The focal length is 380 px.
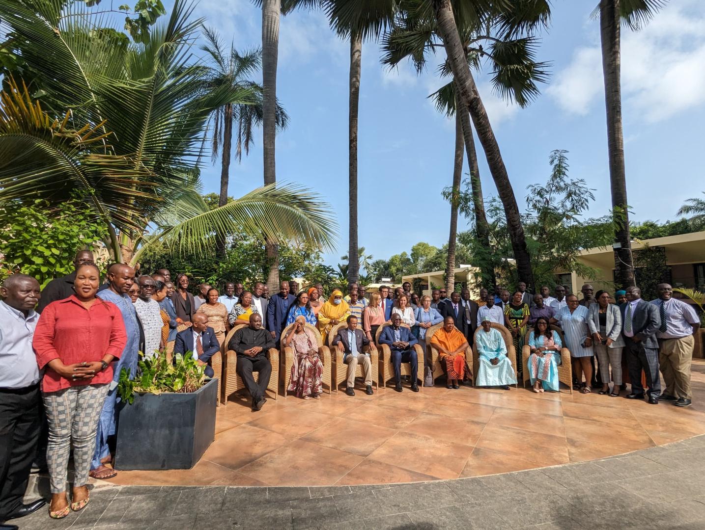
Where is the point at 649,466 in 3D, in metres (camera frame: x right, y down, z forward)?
(2.42, 1.64, 3.12)

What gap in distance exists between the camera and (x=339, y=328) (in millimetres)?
6035

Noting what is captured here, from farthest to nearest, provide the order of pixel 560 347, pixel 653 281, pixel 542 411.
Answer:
pixel 653 281, pixel 560 347, pixel 542 411

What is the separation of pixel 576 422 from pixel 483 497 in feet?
7.52

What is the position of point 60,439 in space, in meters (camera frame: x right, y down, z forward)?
(-1.89, 1.13, 2.48)

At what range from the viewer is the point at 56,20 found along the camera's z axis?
14.7 ft

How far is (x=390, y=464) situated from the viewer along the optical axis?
316cm

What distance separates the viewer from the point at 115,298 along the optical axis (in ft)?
10.5

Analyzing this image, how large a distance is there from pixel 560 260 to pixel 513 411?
4868 mm

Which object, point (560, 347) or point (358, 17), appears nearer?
point (560, 347)

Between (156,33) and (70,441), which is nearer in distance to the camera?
(70,441)

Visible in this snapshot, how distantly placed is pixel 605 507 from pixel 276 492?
2.17 m

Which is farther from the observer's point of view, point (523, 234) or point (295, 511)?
point (523, 234)

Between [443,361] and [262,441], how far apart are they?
11.1 feet

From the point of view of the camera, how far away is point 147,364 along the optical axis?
10.4 ft

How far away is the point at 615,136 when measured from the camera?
7.85 metres

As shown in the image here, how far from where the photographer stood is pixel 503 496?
8.63 feet

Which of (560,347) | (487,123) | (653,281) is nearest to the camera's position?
(560,347)

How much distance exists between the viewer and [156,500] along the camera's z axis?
8.41 ft

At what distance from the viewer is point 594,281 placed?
336 inches

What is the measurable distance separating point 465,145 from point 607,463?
949 centimetres

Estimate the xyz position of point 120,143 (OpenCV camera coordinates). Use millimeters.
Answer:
(-3028, -1591, 4992)

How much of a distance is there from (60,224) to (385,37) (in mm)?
9042
